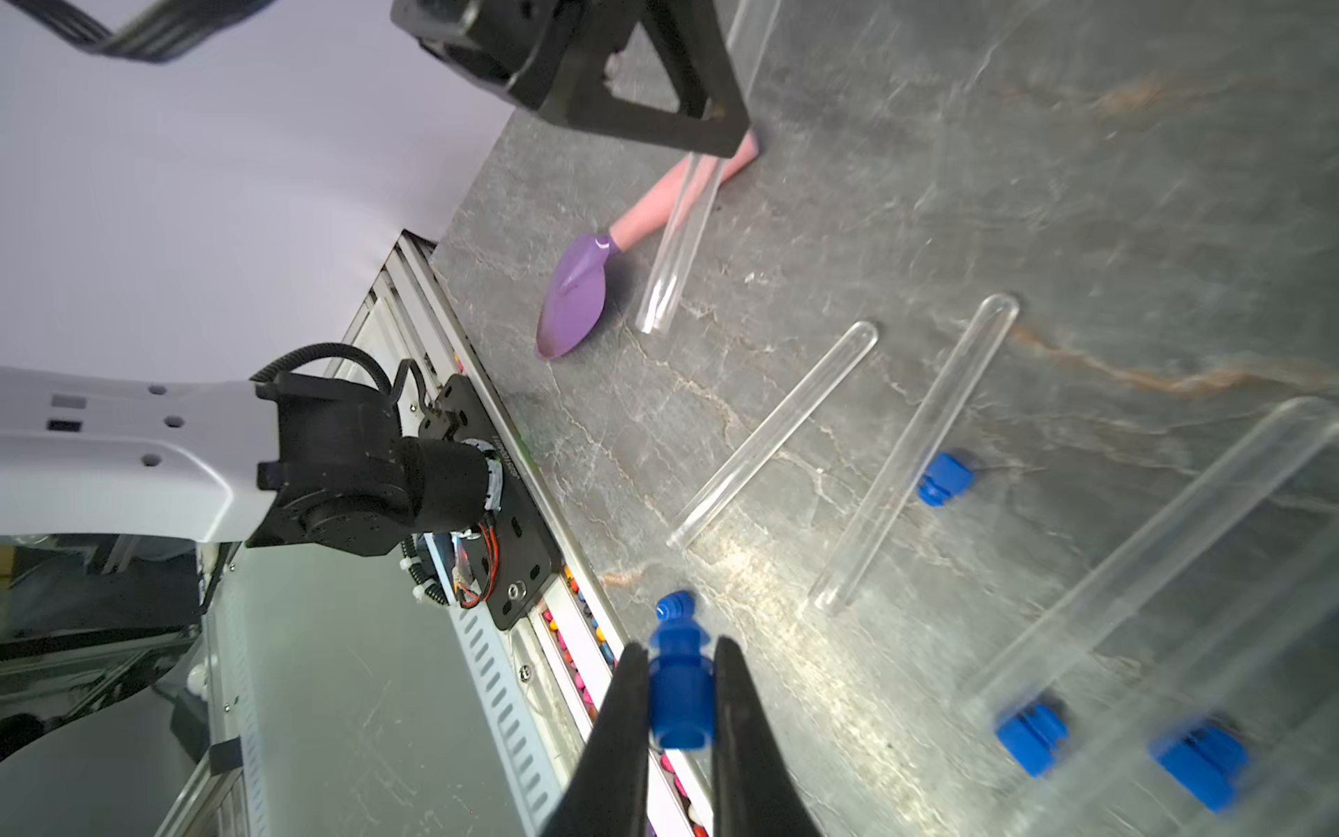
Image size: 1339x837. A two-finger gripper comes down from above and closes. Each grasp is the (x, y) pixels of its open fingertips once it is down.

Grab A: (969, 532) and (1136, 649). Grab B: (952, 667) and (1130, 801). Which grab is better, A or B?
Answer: B

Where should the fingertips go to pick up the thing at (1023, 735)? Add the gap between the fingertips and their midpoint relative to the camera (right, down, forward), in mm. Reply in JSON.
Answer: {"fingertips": [[965, 728], [1107, 737]], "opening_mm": 44, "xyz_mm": [134, 113, 175]}

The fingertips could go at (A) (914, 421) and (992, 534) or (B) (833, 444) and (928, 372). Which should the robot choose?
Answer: A

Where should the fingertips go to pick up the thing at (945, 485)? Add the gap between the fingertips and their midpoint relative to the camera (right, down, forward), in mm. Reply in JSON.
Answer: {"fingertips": [[921, 443], [969, 516]], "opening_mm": 33, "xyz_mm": [118, 29, 203]}

